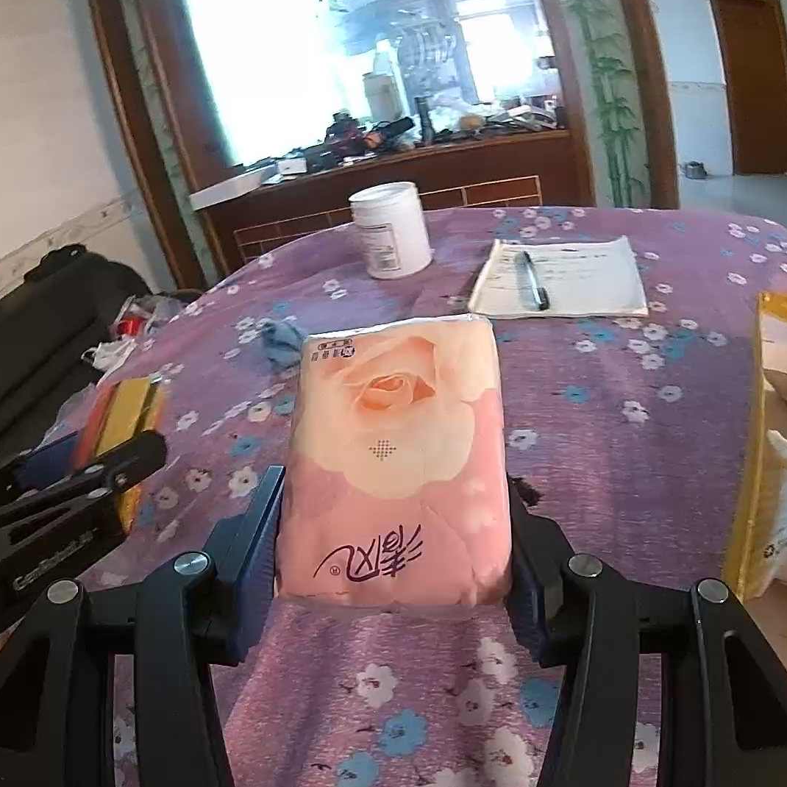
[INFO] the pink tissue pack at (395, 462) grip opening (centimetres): 5
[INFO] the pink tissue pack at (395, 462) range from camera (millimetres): 98
